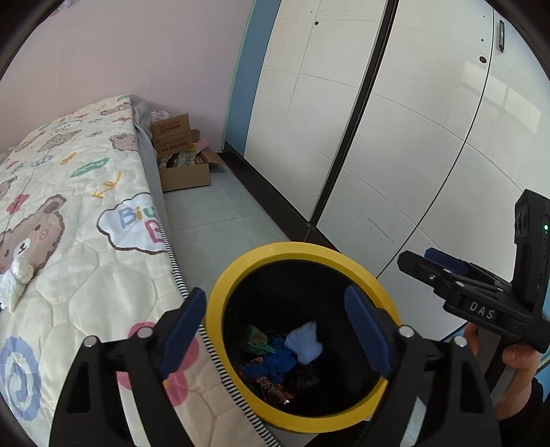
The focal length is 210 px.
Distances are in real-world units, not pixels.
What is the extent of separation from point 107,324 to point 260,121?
4.082 feet

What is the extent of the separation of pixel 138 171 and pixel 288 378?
0.526 metres

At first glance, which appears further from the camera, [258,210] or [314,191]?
[258,210]

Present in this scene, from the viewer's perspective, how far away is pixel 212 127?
148.2cm

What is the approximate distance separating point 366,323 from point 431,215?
2.026ft

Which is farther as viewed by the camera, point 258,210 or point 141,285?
point 258,210

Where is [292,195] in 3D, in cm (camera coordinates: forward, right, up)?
(105.3, 8.6, 19.2)

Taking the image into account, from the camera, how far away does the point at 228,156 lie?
1594mm

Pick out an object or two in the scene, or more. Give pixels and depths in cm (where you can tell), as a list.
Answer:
- yellow-rimmed trash bin [299, 253]: 32.7 cm
- floor [220, 220]: 116.1 cm
- bed [86, 193]
- bear-print quilt [103, 282]: 17.1 cm

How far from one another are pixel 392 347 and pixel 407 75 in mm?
746

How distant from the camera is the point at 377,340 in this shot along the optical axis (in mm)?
70

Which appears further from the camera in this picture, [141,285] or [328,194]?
[328,194]

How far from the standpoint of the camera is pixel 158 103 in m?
1.113

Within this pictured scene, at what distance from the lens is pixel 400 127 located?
519 mm

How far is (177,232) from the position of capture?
1.012 m

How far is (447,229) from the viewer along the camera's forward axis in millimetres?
472

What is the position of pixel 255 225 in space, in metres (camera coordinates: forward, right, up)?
(1.200, -0.110, 0.050)

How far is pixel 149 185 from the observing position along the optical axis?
14.10 inches
